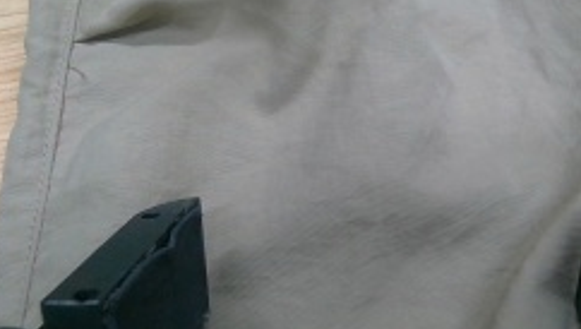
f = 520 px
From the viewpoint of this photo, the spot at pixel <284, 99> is 12.9 centimetres away.
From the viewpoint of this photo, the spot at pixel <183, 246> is 8.4 centimetres away.
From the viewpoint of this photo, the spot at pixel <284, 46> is 13.6 centimetres away.
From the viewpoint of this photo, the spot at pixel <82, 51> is 14.2 centimetres away.
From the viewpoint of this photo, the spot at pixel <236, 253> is 9.6 centimetres away.
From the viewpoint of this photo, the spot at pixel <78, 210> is 10.3 centimetres away.
